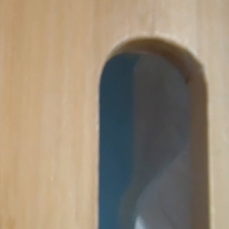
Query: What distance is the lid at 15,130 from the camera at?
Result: 8.0 centimetres
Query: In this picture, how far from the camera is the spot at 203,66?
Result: 10.0 centimetres
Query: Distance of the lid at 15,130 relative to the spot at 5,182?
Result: 1.3 centimetres
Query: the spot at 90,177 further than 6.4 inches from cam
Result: no
